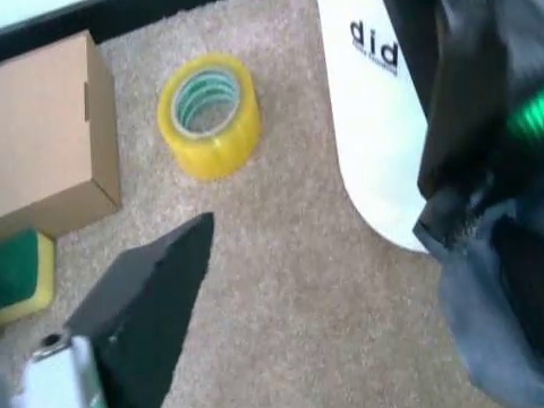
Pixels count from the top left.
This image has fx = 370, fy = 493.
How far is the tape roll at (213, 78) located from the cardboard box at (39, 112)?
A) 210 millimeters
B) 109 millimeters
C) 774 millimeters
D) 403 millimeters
A
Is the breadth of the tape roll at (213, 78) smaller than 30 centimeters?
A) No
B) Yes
B
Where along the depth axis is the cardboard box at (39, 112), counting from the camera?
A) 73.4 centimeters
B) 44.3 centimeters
B
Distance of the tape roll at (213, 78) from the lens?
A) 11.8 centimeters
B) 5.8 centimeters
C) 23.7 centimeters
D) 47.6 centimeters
D
